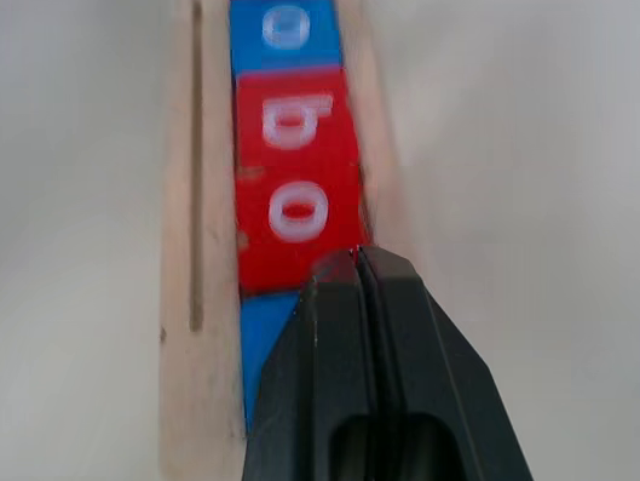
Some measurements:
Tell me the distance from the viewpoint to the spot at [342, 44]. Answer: 0.131 m
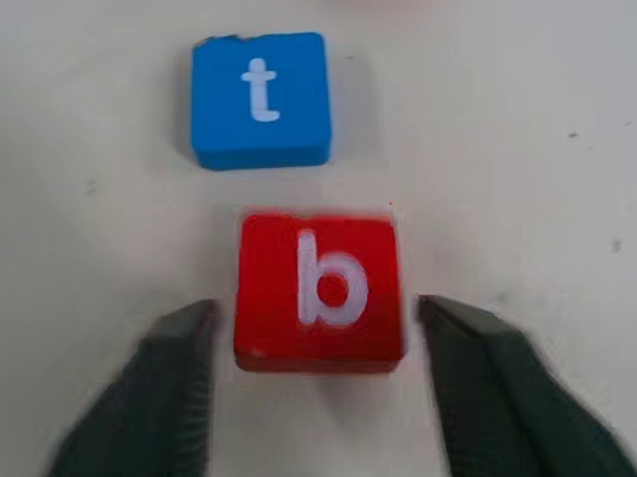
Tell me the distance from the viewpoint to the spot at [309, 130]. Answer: 0.120 m
